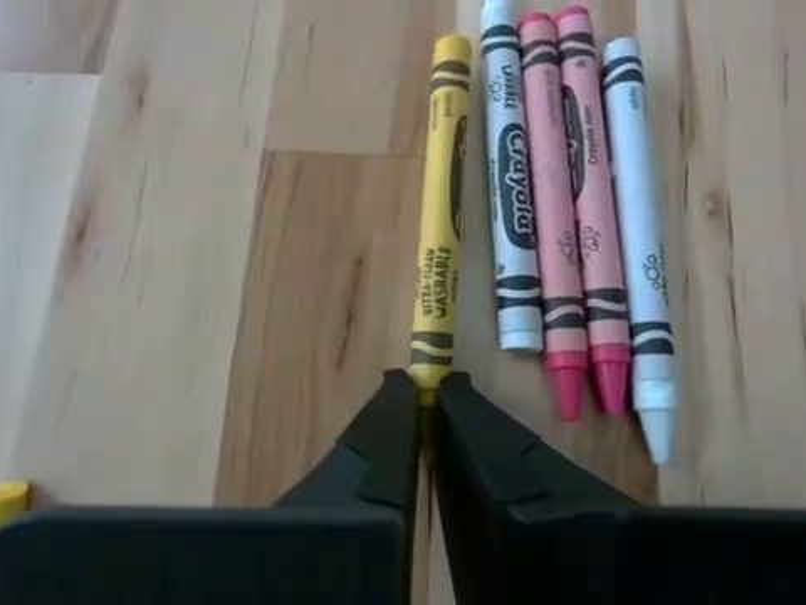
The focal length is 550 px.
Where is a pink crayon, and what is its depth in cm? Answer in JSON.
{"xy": [583, 111], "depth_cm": 12.2}
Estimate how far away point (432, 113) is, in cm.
11.9
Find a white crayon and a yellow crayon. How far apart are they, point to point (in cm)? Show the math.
White crayon: pixel (620, 74), depth ~ 12.1 cm
Yellow crayon: pixel (449, 91), depth ~ 11.8 cm
Gap in the image plane ~ 3.9 cm
Depth gap = 12.1 - 11.8 = 0.3 cm
Distance = sqrt(gap in the image plane**2 + depth gap**2) = sqrt(3.9**2 + 0.3**2) = 3.9 cm
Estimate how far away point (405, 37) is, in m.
0.133
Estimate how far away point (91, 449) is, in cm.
11.3
